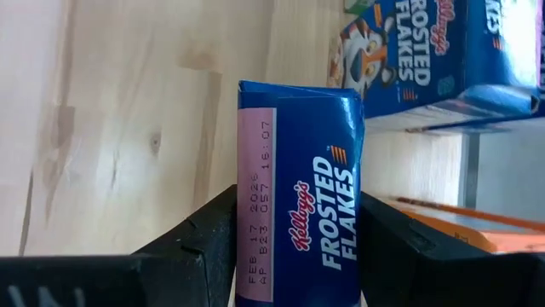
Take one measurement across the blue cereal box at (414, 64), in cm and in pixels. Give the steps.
True size ≈ 12.9 cm
Endpoints: (329, 64), (538, 64)
Size in pixels = 538 − 329 = 209 px
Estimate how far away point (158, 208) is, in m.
0.228
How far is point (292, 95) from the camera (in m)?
0.081
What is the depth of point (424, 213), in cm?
14.6
